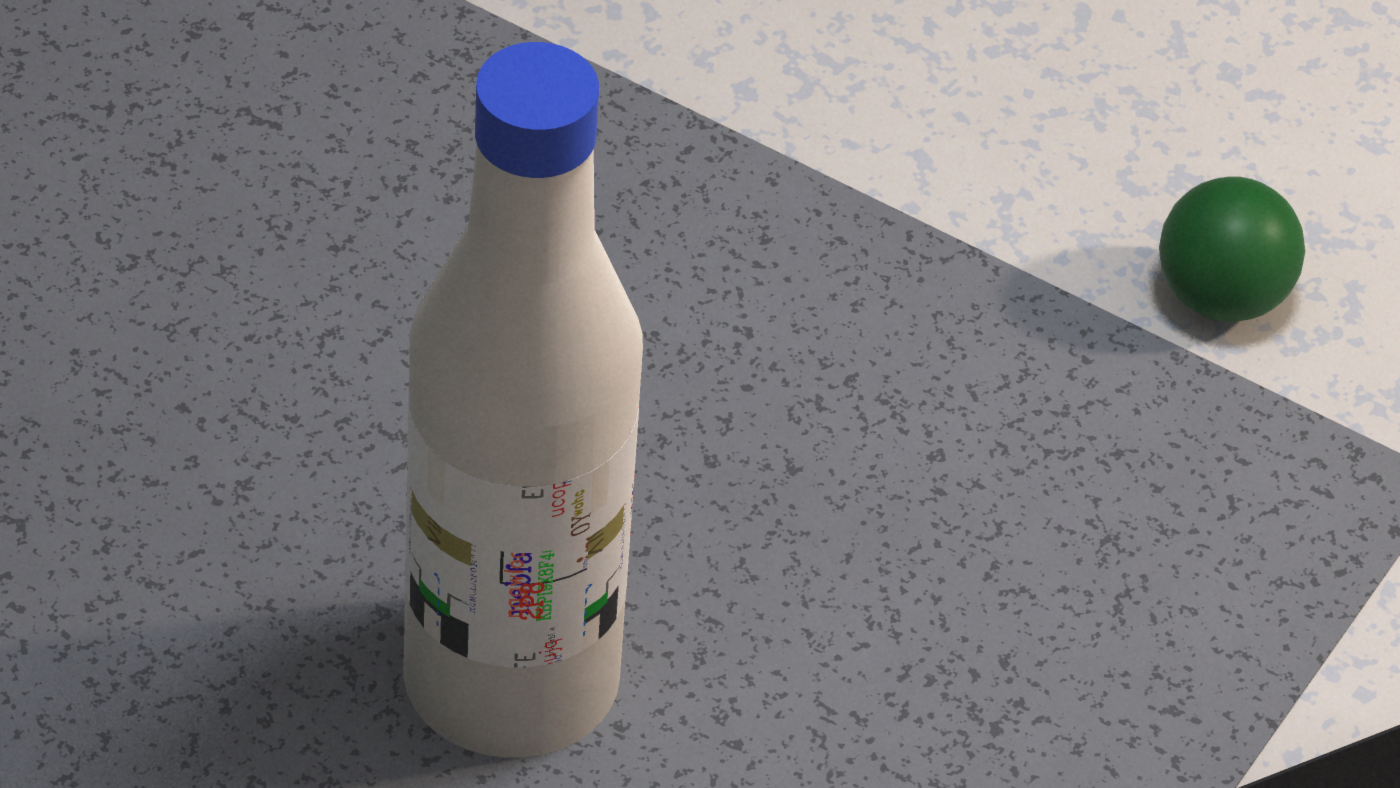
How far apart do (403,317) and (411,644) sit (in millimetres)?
144

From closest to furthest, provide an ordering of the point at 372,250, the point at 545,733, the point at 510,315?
the point at 510,315
the point at 545,733
the point at 372,250

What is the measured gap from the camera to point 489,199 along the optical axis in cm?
128.6

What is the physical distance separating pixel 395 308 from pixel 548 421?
0.717ft

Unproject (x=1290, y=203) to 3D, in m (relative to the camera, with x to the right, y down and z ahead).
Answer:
(0.179, -0.058, 1.580)

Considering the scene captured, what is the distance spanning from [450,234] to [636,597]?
0.484ft

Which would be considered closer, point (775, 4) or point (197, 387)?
point (197, 387)

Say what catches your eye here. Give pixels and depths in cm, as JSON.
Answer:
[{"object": "ball", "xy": [1232, 249], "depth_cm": 151.6}]

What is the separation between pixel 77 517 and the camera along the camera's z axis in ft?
4.83

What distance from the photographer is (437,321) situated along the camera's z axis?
4.339 ft

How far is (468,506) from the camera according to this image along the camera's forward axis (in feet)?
4.43

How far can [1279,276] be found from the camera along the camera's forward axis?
1522 millimetres

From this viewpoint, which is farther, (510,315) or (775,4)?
(775,4)

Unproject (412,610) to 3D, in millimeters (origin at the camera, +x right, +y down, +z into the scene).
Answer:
(-77, 58, 1405)

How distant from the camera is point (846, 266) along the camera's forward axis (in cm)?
155.2

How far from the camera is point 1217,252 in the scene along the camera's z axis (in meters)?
1.52

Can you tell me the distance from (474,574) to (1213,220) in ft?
0.90

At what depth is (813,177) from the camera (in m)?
1.57
